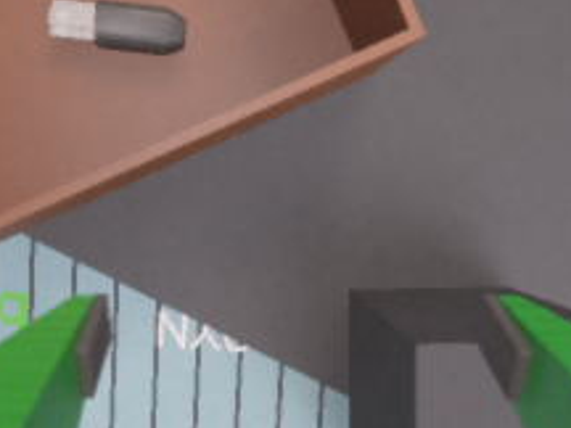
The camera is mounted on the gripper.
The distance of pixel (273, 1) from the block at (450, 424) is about 149 millimetres.
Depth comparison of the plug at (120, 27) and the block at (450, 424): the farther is the plug.
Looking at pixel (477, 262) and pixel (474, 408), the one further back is pixel (477, 262).
